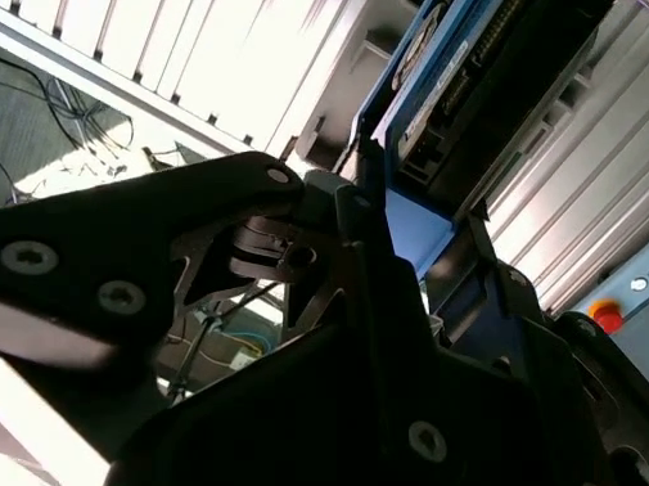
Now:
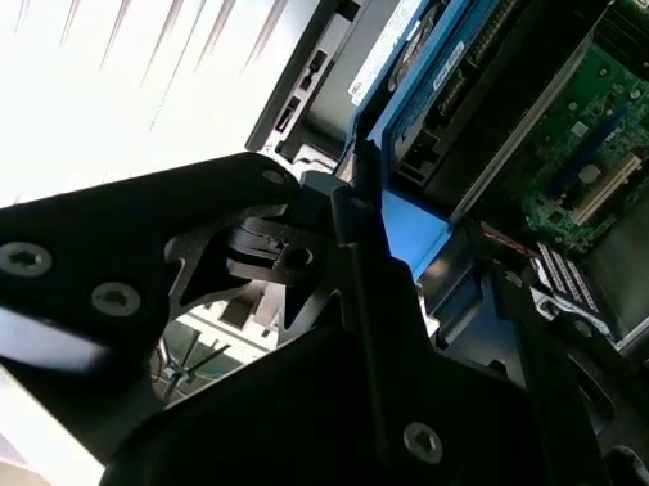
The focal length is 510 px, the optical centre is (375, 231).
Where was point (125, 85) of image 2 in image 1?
out of view
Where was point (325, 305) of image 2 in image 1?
on the gripper
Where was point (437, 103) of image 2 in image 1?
moved
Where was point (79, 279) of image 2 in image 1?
on the gripper
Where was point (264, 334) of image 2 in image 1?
hidden
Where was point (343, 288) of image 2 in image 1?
on the gripper
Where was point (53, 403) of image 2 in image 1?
on the gripper
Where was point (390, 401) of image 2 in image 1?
on the gripper
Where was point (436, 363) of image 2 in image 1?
on the gripper
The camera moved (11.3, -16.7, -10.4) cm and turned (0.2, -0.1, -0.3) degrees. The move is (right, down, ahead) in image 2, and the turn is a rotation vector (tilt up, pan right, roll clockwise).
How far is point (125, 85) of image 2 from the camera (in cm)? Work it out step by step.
In image 1: out of view, so can't triangulate
Depth ≈ 49.5 cm
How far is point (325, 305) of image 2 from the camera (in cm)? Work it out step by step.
In image 1: it moves with the camera, so can't triangulate
Depth ≈ 9.6 cm
